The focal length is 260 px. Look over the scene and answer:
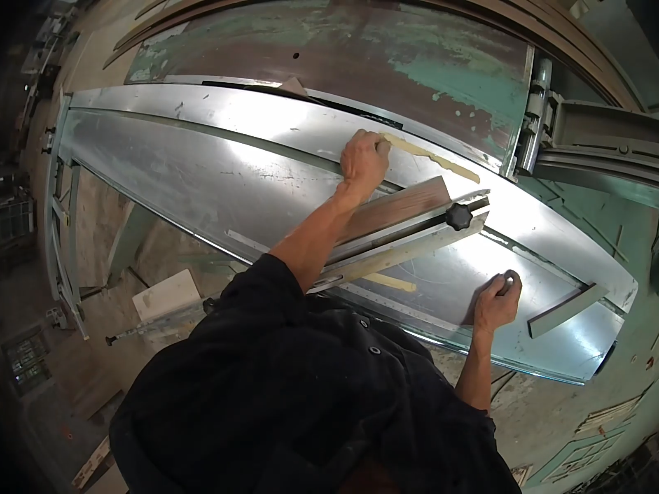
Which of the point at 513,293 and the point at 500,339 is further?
the point at 500,339

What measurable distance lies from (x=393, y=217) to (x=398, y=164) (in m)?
0.11

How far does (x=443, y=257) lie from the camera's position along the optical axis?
18.96 inches

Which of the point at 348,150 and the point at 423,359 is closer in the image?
the point at 423,359

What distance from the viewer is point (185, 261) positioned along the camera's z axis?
174.5 cm

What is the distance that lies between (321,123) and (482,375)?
2.005 feet

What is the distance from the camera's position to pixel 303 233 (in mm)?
387

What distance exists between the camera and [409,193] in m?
0.48

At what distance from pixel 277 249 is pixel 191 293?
1.487ft

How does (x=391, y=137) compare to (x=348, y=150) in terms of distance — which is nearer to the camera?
(x=348, y=150)

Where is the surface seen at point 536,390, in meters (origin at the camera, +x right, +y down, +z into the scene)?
(1.652, 1.190, 1.290)

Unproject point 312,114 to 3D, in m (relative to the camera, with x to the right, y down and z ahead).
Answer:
(-0.039, -0.284, 0.492)

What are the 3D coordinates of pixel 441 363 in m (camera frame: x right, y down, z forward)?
(0.717, 0.763, 1.415)

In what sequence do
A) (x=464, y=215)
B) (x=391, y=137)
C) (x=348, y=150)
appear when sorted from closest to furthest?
1. (x=464, y=215)
2. (x=348, y=150)
3. (x=391, y=137)

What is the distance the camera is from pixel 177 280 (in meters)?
0.68

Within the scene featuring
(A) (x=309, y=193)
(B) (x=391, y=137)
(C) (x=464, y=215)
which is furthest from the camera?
(A) (x=309, y=193)

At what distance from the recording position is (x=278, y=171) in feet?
1.76

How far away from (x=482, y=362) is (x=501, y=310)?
11.5cm

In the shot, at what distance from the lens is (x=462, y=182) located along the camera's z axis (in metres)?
0.45

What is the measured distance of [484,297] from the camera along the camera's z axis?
45.3 centimetres

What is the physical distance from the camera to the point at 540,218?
0.42 m

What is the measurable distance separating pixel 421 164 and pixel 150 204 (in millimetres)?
756

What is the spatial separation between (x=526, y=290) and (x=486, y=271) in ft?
0.45
